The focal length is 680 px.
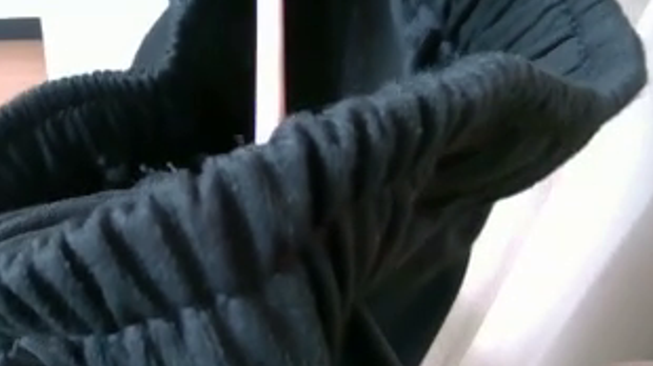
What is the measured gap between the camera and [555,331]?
1.01m

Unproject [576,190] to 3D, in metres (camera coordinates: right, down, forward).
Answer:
(0.308, 0.013, 0.935)

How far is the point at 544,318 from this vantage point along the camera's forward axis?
1.04m

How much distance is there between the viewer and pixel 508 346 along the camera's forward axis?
1.12 meters

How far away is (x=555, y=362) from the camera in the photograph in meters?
1.01

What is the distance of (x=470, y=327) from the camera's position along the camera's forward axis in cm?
124.0

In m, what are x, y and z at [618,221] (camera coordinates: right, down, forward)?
(0.342, 0.051, 0.890)

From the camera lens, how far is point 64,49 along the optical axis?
1.90m

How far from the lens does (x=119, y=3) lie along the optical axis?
184.3 cm

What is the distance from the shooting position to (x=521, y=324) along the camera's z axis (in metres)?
1.09

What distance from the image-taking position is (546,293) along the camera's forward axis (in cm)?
102.5
